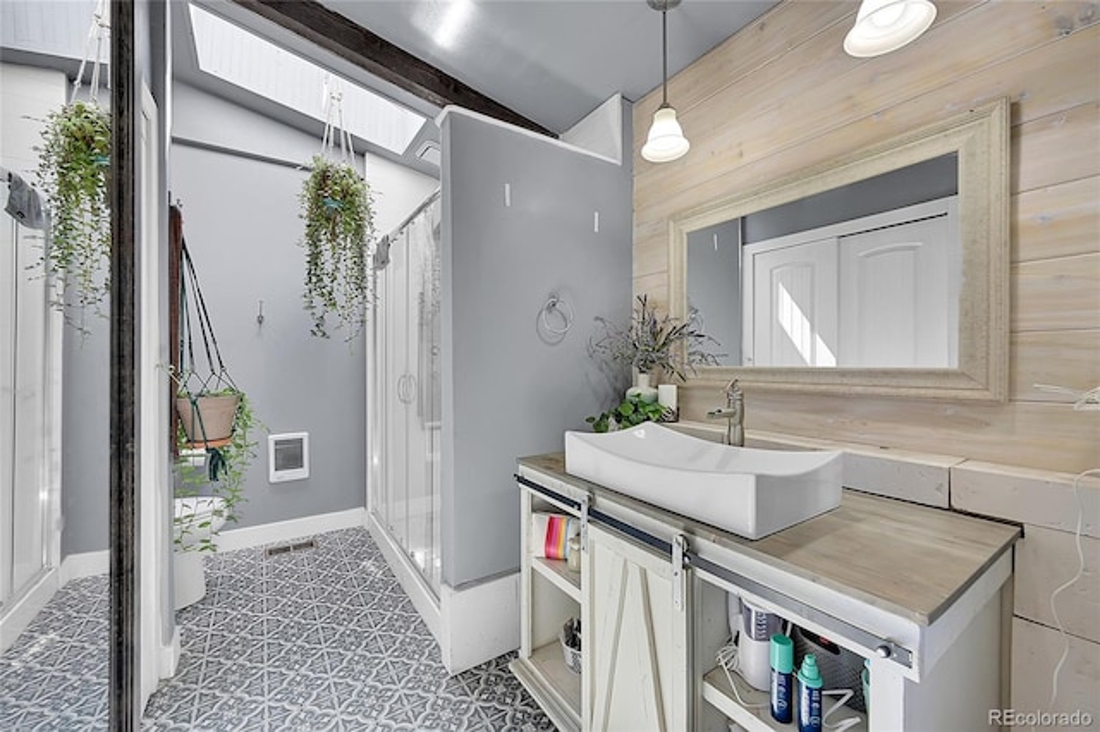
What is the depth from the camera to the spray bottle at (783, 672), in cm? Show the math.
Opposite edges: (782, 633), (782, 723)
Real size across the view ≈ 18.6 cm
Size in pixels = 723 - 633 = 90 px
Focal length ≈ 460 px
Depth = focal length * real size / size in pixels = 460 * 18.6 / 90 = 95.1 cm
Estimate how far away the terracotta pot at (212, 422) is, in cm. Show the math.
Opposite edges: (175, 406), (239, 406)
Real size across the view ≈ 27.4 cm
Size in pixels = 239 - 175 = 64 px
Depth = focal length * real size / size in pixels = 460 * 27.4 / 64 = 196.9 cm
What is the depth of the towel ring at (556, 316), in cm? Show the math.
Opposite edges: (556, 292), (556, 334)
Real size across the view ≈ 18.3 cm
Size in pixels = 334 - 292 = 42 px
Depth = focal length * real size / size in pixels = 460 * 18.3 / 42 = 200.4 cm
